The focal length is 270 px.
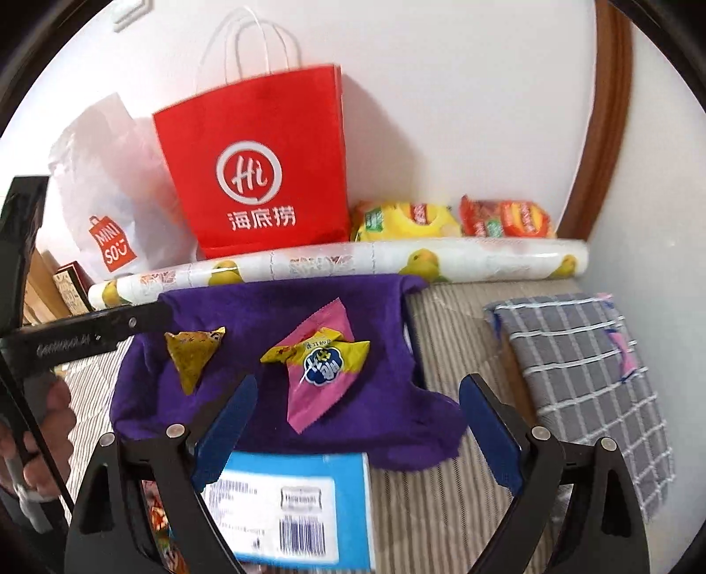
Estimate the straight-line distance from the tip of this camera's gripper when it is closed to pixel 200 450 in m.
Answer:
0.084

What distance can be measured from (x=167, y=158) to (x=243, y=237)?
161 millimetres

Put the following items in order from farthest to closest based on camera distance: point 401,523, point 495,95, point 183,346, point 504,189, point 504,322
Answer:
point 504,189 > point 495,95 > point 504,322 > point 183,346 > point 401,523

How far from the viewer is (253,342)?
296mm

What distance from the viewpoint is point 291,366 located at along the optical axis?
0.715ft

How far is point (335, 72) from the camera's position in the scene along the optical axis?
0.675 feet

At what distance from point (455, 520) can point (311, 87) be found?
1.412 feet

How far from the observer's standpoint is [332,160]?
0.916 ft

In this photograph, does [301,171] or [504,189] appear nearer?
[301,171]

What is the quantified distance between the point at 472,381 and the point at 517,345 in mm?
186

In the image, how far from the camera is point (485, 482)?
0.607 feet

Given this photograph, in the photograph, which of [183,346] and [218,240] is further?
[218,240]

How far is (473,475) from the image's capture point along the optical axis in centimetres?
19.2

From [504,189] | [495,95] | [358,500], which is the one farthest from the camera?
[504,189]

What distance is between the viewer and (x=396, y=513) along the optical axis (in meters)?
0.175

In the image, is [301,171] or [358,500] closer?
[358,500]

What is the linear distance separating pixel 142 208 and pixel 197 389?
0.853 feet

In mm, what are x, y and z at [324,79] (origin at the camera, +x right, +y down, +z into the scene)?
(-35, -226, 208)

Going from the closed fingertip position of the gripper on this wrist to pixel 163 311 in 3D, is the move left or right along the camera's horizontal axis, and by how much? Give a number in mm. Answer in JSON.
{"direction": "left", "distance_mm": 134}

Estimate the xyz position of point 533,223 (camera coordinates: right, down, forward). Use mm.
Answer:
(300, -132, 383)

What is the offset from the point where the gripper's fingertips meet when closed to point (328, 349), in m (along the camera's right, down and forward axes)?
(-0.027, 0.006, 0.102)

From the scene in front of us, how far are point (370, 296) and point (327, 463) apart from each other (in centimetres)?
19.5

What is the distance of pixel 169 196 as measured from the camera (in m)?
0.315

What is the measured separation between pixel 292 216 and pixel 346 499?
1.013 ft

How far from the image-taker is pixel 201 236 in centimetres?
34.4

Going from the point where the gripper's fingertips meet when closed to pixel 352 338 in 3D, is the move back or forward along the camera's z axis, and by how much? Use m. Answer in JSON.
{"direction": "forward", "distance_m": 0.129}

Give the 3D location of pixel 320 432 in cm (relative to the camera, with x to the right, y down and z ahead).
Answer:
(-3.5, 12.1, 22.6)
